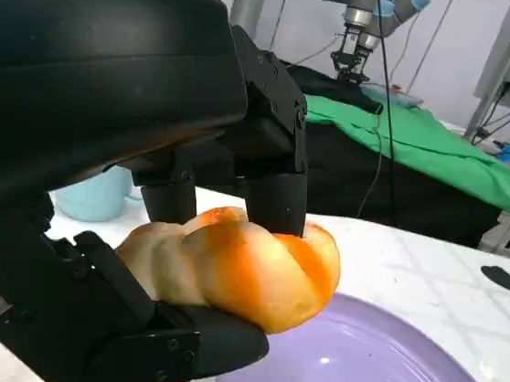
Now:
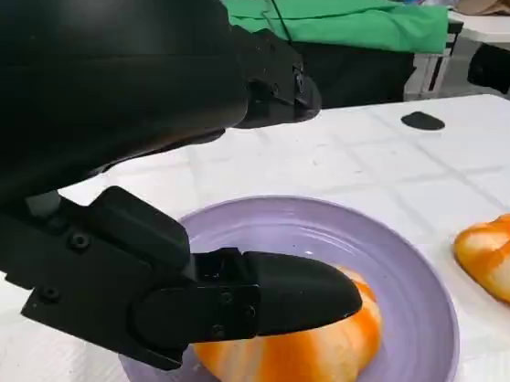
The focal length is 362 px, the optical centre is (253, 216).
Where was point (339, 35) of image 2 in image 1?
[438, 170]
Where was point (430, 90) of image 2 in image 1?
[506, 248]
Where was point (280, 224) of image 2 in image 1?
[361, 329]
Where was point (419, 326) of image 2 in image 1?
out of view
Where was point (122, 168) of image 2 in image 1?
hidden
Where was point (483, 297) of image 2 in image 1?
out of view
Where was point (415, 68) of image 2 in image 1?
[498, 223]
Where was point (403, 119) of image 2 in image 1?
[483, 269]
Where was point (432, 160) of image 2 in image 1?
[509, 321]
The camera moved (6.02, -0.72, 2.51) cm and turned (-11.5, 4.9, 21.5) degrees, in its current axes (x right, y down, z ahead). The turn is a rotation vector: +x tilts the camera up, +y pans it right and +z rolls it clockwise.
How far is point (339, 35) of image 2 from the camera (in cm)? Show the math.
Same point in image 1: (438, 170)
Lens distortion: small
Without the rotation = (438, 170) rotated by (11.5, -4.9, -21.5) degrees = (368, 36)
Disparity in x = 368 - 339 = 29 px
Pixels from centre = 368 - 253 = 115 px
Depth = (focal length * move right - pixels from centre * move ahead) / disparity = (362 * 6.02 - 115 * 2.51) / 29 = (2179.24 - 288.65) / 29 = 1890.59 / 29 = 65.2 cm
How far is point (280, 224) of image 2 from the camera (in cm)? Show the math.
Same point in image 1: (361, 329)
Lens distortion: small
Without the rotation = (361, 329) rotated by (11.5, -4.9, -21.5) degrees = (345, 214)
Disparity in x = 345 - 280 = 65 px
Pixels from centre = 345 - 253 = 92 px
Depth = (focal length * move right - pixels from centre * move ahead) / disparity = (362 * 6.02 - 92 * 2.51) / 65 = (2179.24 - 230.92) / 65 = 1948.32 / 65 = 30.0 cm
